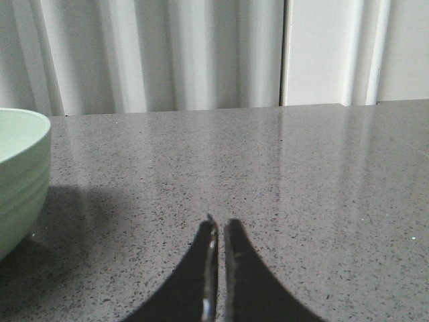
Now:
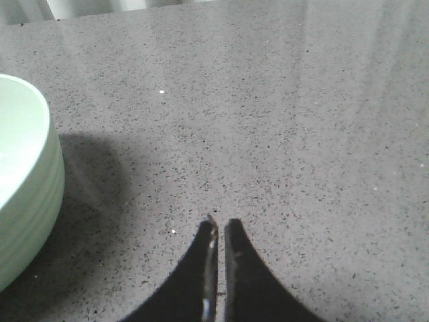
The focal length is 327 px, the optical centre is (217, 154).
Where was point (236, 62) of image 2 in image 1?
[219, 144]
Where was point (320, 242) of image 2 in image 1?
[293, 269]
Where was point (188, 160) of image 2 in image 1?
[167, 206]
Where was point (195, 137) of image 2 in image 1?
[176, 191]
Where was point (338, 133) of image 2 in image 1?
[309, 192]
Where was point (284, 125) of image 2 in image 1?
[260, 184]
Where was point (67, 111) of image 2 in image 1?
[58, 171]
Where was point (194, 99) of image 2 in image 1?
[179, 166]
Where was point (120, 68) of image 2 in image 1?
[115, 145]
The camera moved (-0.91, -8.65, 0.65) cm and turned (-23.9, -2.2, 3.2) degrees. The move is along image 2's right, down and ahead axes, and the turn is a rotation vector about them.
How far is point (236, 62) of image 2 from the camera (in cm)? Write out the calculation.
In image 1: (219, 144)
Lens distortion: small
With the camera's turn undone = (219, 144) rotated by (23.9, 2.2, -3.2) degrees = (228, -4)
Disparity in y = -4 - 62 = -66 px
Pixels from centre = -4 - 154 = -158 px
Depth = (focal length * move down - pixels from centre * move ahead) / disparity = (327 * (-8.65) - (-158) * 0.65) / (-66) = (-2828.55 - (-102.7)) / (-66) = -2725.85 / (-66) = 41.3 cm
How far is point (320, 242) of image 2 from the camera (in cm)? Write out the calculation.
In image 1: (293, 269)
Lens distortion: small
With the camera's turn undone = (293, 269) rotated by (23.9, 2.2, -3.2) degrees = (305, 124)
Disparity in y = 124 - 242 = -118 px
Pixels from centre = 124 - 154 = -30 px
Depth = (focal length * move down - pixels from centre * move ahead) / disparity = (327 * (-8.65) - (-30) * 0.65) / (-118) = (-2828.55 - (-19.5)) / (-118) = -2809.05 / (-118) = 23.8 cm
